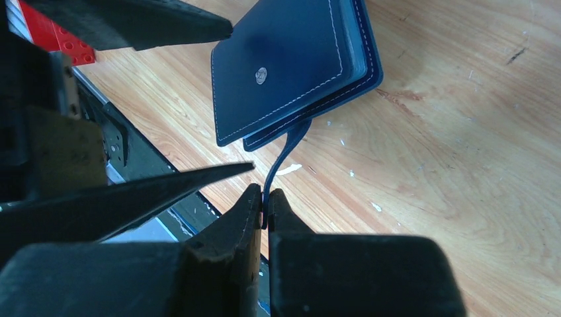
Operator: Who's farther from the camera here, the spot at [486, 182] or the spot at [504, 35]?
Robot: The spot at [486, 182].
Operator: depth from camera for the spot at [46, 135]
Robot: 4.5in.
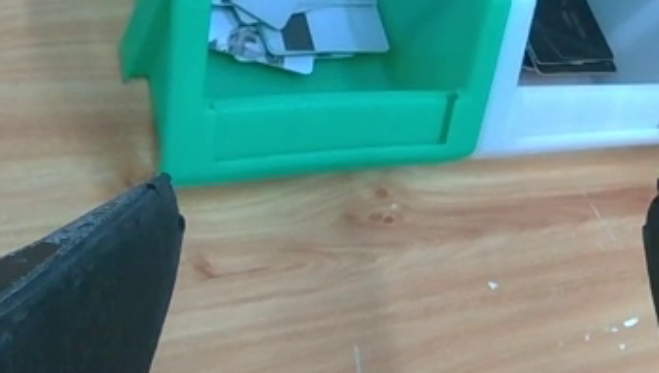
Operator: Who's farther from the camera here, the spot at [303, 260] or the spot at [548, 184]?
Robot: The spot at [548, 184].
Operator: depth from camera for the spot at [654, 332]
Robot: 13.9in.
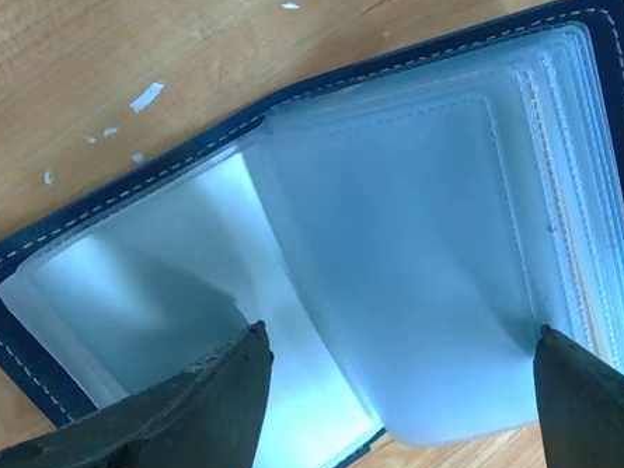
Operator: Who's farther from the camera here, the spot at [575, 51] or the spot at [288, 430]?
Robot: The spot at [288, 430].
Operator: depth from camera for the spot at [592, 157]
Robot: 4.5in.
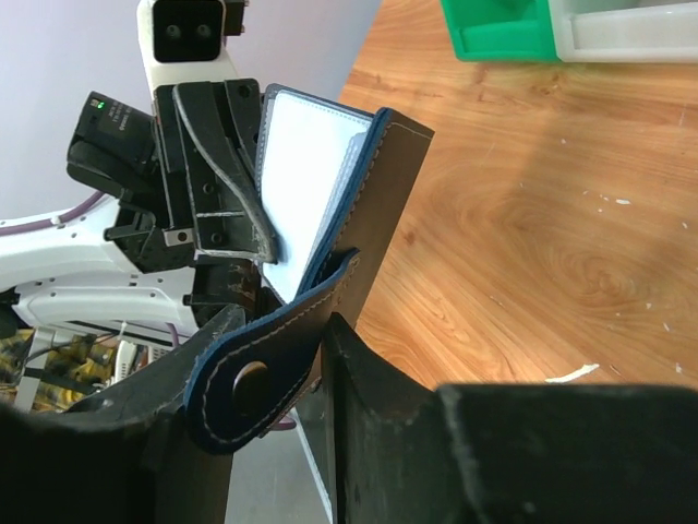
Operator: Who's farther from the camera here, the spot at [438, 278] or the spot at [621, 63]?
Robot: The spot at [438, 278].
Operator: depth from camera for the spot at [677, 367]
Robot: 9.6in.
